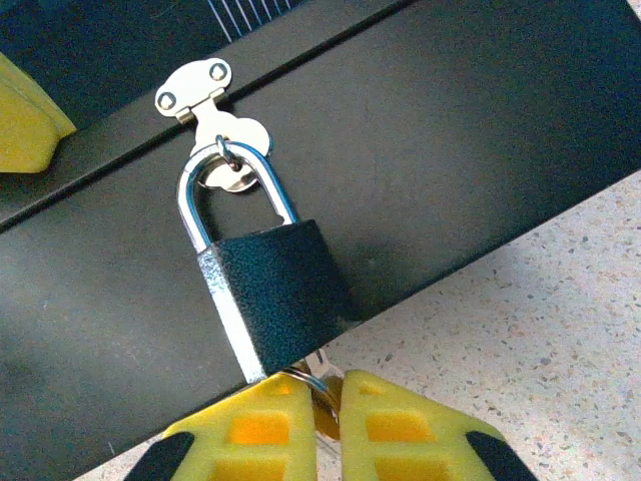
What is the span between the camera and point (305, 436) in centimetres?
6.3

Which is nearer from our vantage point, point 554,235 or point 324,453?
point 324,453

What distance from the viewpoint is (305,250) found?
9.0cm

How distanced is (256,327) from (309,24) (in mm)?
87

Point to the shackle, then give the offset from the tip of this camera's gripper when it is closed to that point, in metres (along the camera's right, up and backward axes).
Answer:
(192, 205), offset (-0.034, 0.044, -0.006)

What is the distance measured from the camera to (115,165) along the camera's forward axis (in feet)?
0.35

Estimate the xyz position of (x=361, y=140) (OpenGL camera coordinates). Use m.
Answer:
(0.010, 0.028, -0.104)

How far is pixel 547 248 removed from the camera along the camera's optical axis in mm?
246

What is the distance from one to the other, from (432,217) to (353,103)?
0.130 ft

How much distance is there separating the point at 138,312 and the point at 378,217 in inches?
2.66

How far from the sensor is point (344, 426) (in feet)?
0.21

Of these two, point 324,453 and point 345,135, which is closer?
point 345,135

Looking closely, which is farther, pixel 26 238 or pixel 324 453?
pixel 324 453

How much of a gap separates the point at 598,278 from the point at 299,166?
0.689 feet

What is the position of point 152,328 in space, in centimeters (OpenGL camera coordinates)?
(-4.4, -2.2, -10.2)

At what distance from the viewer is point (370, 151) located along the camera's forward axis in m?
0.10

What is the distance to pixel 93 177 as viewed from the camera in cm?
10.8

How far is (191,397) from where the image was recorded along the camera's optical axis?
100 mm

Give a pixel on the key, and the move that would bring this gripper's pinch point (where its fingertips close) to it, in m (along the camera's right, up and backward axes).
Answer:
(321, 406), offset (-0.002, -0.001, 0.007)

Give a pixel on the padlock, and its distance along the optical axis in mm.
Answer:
[275,295], 79 mm
